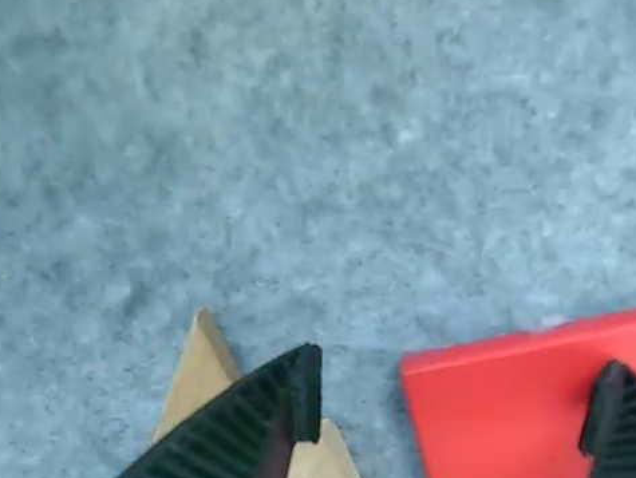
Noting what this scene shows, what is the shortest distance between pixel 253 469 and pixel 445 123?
0.073 meters

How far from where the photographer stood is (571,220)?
118 mm

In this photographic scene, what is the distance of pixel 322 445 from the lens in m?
0.133

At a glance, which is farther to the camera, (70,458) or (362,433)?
(70,458)

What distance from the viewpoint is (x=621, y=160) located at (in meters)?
0.113

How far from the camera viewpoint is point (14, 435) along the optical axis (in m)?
0.164

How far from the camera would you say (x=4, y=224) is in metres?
0.149

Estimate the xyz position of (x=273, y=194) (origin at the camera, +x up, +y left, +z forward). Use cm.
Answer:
(1.0, 0.9, 13.1)

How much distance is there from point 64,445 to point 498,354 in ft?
0.373

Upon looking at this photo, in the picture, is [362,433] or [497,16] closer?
[497,16]

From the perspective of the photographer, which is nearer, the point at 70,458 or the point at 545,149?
the point at 545,149

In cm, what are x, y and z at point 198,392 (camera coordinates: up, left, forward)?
(-3.5, 2.7, 13.8)

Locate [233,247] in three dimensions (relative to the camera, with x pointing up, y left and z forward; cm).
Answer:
(-0.2, 1.9, 13.6)

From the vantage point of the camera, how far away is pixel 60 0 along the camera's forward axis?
0.134 metres

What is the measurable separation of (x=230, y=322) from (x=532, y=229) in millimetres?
70

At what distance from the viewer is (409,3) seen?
4.57 inches

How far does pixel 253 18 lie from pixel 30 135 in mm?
59

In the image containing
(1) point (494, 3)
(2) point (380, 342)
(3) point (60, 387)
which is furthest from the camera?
(3) point (60, 387)

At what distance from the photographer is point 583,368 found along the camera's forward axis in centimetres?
11.7

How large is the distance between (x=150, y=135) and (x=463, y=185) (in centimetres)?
6.8

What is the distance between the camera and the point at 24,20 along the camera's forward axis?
5.38 inches

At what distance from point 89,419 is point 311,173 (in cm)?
8.7

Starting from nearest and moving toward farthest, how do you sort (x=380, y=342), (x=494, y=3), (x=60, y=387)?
(x=494, y=3) < (x=380, y=342) < (x=60, y=387)
